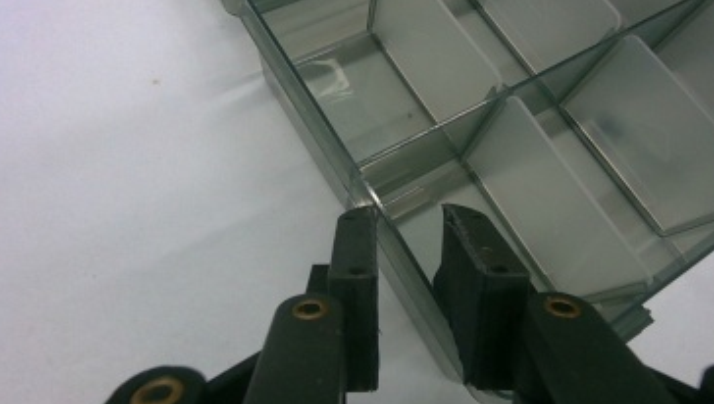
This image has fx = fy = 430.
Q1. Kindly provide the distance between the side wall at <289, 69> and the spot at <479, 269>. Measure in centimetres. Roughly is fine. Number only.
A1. 6

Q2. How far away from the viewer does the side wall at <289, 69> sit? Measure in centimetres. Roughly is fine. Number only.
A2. 10

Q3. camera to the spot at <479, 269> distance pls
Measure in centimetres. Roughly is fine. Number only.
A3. 7

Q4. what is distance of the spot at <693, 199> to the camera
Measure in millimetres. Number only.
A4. 133

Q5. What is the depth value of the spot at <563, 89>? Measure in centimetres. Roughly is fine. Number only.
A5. 15

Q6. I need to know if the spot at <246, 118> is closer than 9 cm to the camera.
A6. No.

